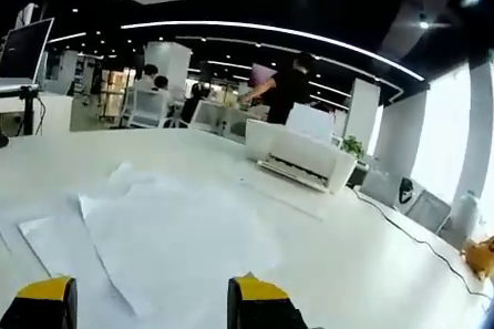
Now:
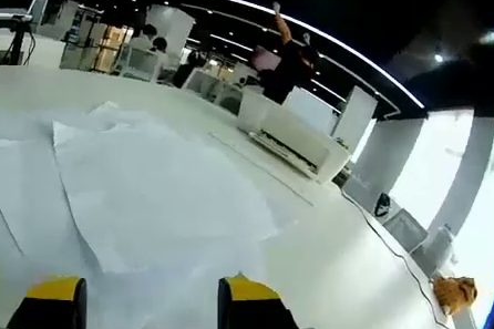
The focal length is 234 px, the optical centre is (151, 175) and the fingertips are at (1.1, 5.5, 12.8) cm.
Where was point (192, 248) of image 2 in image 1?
[207, 285]
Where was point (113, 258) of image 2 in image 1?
[143, 304]
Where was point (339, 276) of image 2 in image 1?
[363, 283]
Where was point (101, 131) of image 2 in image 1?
[121, 196]
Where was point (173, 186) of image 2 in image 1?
[186, 237]
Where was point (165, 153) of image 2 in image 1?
[179, 205]
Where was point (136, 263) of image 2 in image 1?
[161, 304]
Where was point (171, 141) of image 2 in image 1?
[184, 192]
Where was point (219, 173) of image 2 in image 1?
[228, 214]
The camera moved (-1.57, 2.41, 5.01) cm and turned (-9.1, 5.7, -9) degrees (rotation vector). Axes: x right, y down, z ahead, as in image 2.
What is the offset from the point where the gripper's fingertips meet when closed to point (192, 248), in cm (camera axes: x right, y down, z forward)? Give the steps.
In image 1: (207, 285)
Lens distortion: too large to triangulate
Estimated depth ≈ 17.9 cm
Right of the camera ≈ 3.3 cm
Down from the camera ≈ 5.9 cm
From the fingertips = (right, down, depth) - fingertips = (3.3, 5.9, 17.9) - (1.1, 5.5, 12.8) = (2.2, 0.4, 5.1) cm
Between the fingers? no
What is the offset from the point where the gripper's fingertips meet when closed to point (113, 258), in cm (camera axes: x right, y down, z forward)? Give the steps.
In image 1: (143, 304)
Lens distortion: too large to triangulate
Estimated depth ≈ 14.4 cm
Right of the camera ≈ -2.5 cm
Down from the camera ≈ 5.5 cm
From the fingertips = (right, down, depth) - fingertips = (-2.5, 5.5, 14.4) - (1.1, 5.5, 12.8) = (-3.6, 0.0, 1.6) cm
Between the fingers? no
